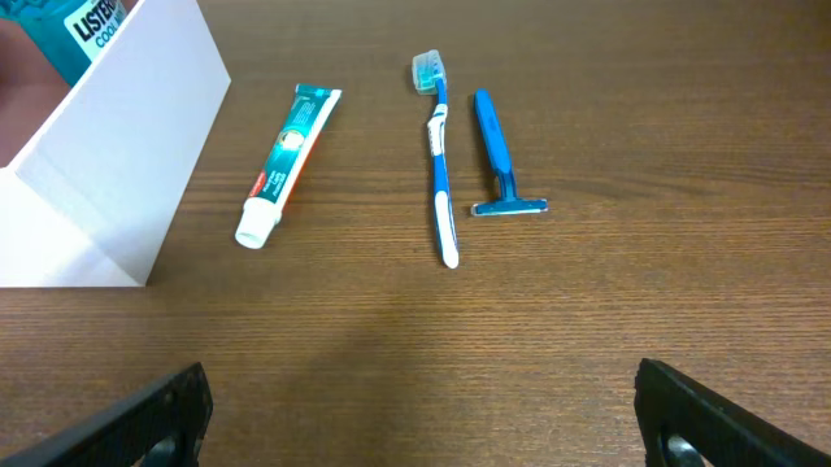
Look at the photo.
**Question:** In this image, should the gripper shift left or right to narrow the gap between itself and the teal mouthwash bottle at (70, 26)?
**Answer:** Left.

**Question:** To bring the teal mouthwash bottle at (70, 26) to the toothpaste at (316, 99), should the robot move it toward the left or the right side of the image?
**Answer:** Right.

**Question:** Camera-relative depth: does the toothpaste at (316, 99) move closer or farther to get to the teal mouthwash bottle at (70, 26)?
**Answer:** Closer.

